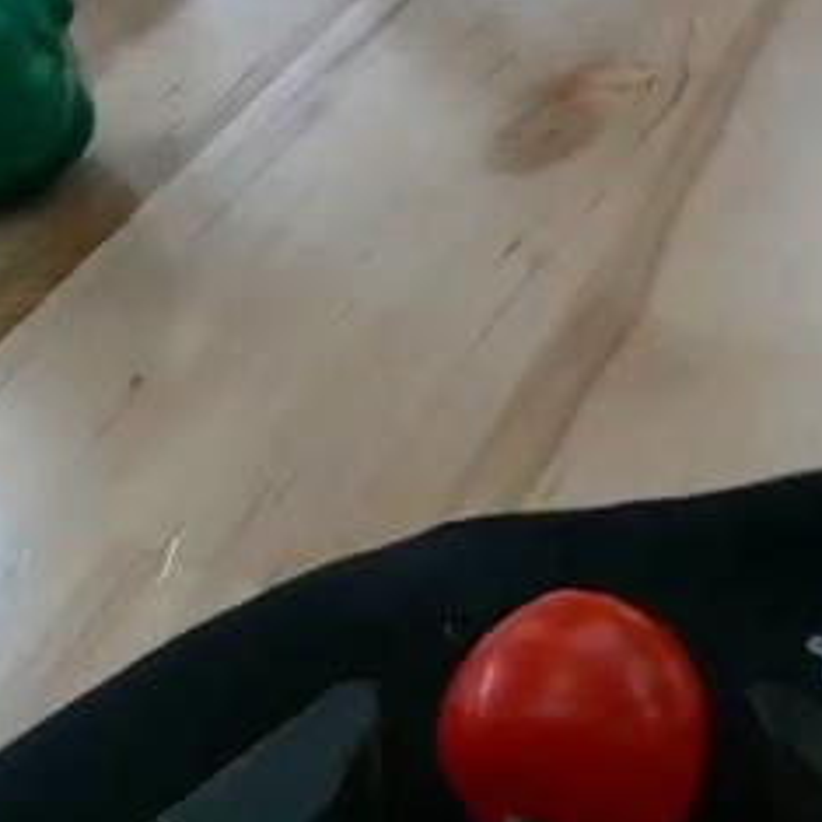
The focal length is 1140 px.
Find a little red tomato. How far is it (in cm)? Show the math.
Position in the image: (575, 736)
Edge pixels: (469, 653), (691, 812)
Span in pixels = √((691 - 469)² + (812 - 653)²) = 273 px
Physical span ≈ 2.3 cm
Distance = focal length × physical span / span in pixels = 1140 × 2.3 / 273 = 9.6 cm
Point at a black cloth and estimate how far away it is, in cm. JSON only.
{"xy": [222, 694], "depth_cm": 11.8}
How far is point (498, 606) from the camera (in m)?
0.120
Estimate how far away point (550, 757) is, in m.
0.092
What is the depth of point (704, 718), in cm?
9.9
